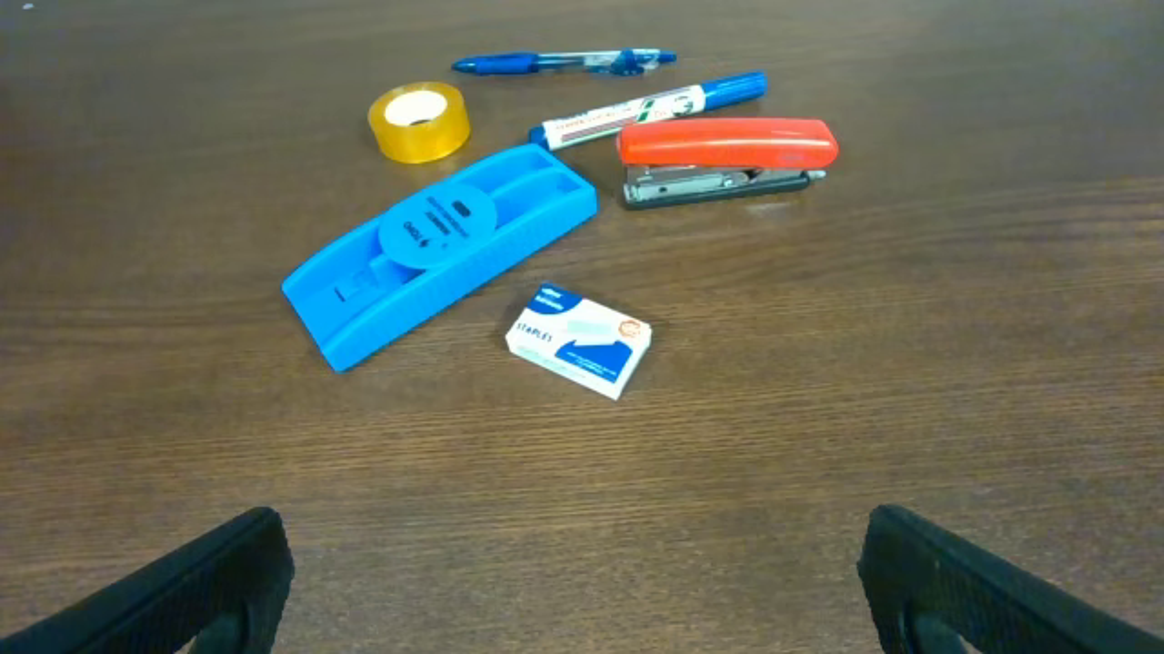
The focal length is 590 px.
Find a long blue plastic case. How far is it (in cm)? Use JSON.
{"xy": [437, 246], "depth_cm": 25.8}
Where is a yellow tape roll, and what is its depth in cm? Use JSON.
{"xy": [419, 124], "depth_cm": 32.3}
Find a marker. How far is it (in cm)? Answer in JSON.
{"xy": [648, 109], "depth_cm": 32.5}
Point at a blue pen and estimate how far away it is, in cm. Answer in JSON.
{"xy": [566, 62], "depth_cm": 37.5}
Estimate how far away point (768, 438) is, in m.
0.22
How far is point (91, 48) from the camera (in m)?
0.45
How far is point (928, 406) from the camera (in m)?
0.22
